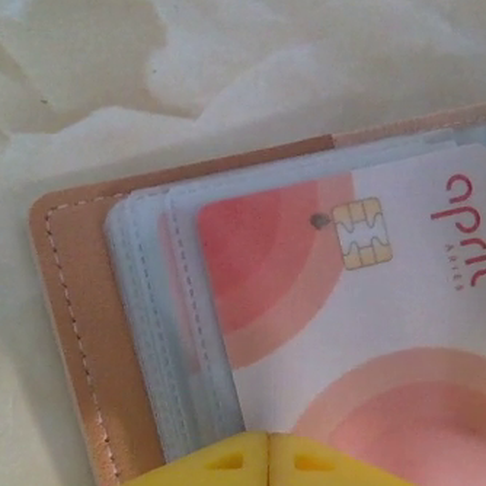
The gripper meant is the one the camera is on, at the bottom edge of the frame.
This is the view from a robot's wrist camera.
sideways offset of the white credit card seen at x=390, y=294 from fingertips:
right by 21 mm
Vertical fingertip aim correction toward the white credit card seen at x=390, y=294 (wrist cam):
up
forward gripper travel left to the white credit card seen at x=390, y=294:
16 mm
